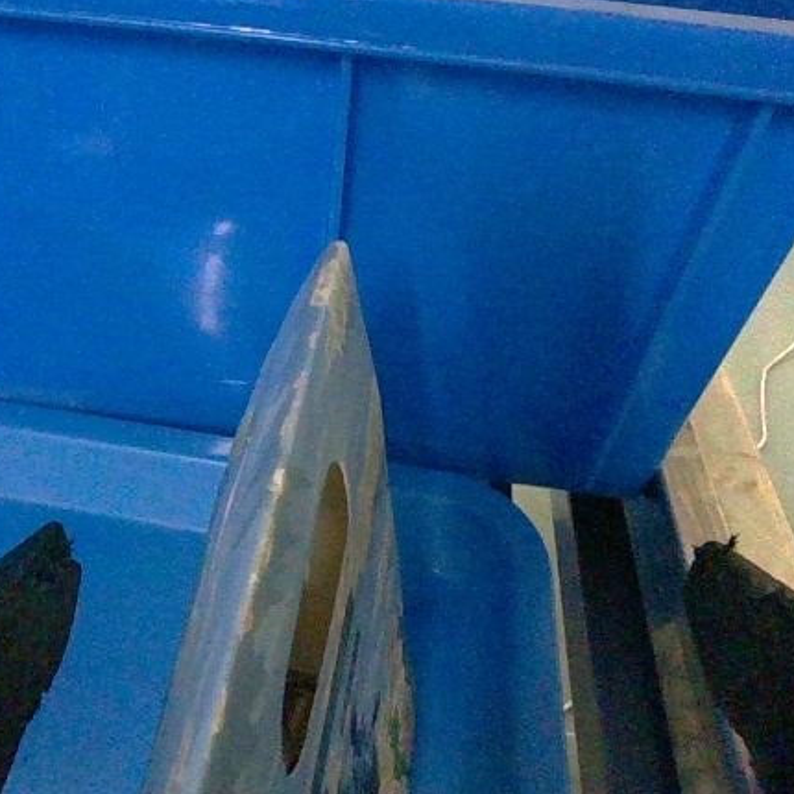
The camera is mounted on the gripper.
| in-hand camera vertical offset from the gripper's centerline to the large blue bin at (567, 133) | 0.033 metres up |
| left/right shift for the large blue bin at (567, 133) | 0.050 metres to the right |
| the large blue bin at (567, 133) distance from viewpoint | 0.177 metres |
